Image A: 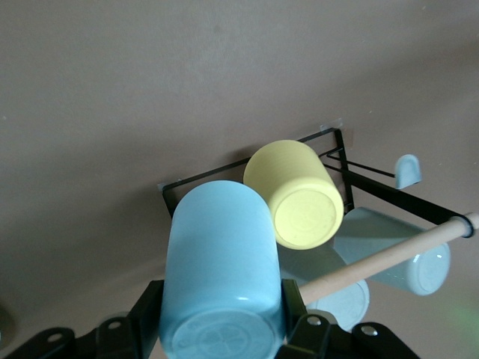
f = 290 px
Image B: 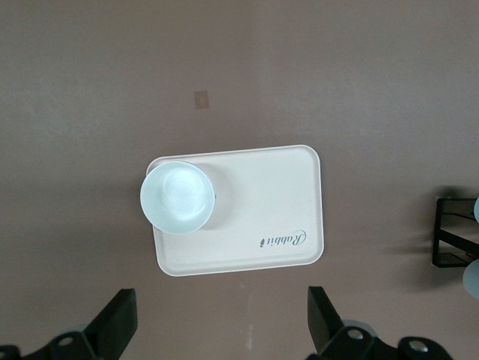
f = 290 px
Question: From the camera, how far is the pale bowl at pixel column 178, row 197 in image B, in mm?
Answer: 504 mm.

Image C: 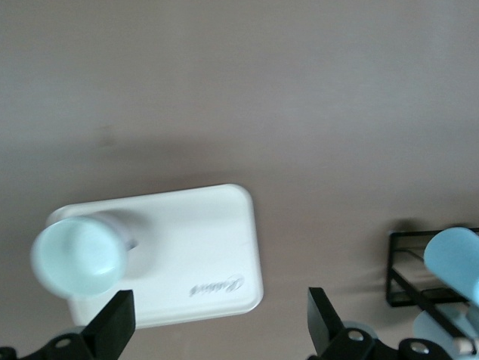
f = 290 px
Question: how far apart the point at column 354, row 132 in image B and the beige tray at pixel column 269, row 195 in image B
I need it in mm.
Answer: 187 mm.

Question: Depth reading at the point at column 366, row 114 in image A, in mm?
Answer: 380 mm.

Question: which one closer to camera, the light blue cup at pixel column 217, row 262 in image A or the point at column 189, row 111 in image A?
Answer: The light blue cup at pixel column 217, row 262 in image A.

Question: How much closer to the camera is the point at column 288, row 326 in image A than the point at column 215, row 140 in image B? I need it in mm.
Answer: 380 mm.

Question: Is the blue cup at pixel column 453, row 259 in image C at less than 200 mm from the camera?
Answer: No.

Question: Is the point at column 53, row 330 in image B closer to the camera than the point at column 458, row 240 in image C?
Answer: No.

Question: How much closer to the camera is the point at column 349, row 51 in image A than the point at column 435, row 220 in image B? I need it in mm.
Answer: 187 mm.

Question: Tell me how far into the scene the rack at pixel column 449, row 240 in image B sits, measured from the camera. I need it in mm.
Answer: 501 mm.

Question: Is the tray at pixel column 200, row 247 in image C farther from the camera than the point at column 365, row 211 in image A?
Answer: Yes.

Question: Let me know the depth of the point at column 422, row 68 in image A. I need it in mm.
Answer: 384 mm.

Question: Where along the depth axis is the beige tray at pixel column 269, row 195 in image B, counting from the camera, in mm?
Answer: 524 mm.

